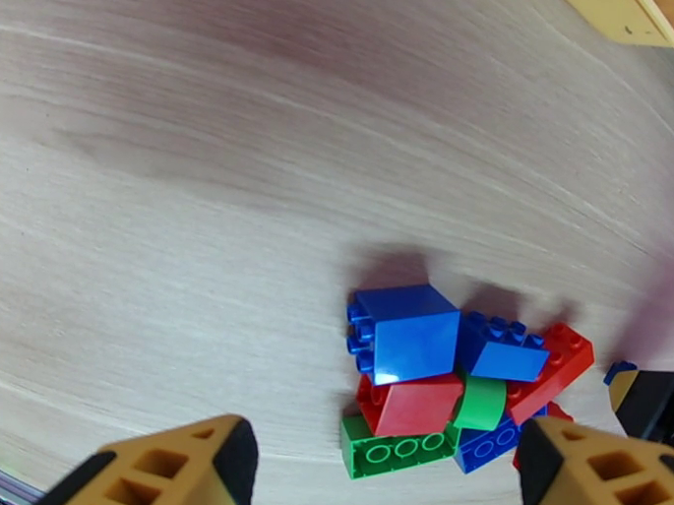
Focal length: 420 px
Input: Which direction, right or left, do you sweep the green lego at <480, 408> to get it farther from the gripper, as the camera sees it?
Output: Right.
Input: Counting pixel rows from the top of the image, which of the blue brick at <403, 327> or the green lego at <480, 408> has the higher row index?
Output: The green lego.
